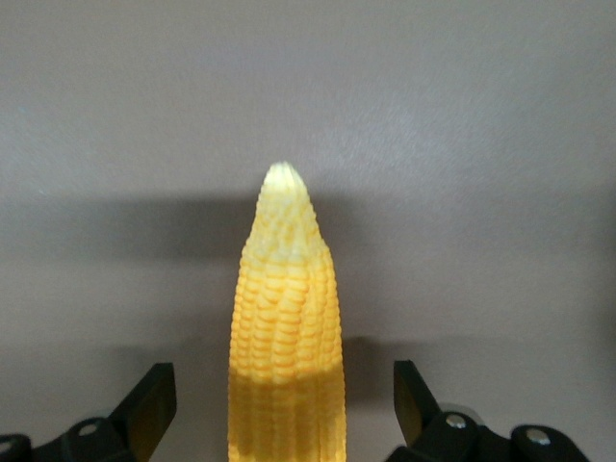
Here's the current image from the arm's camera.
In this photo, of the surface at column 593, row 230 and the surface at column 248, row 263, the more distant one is the surface at column 593, row 230.
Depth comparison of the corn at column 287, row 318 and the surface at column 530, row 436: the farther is the corn at column 287, row 318.
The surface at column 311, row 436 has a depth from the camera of 5.4 in.
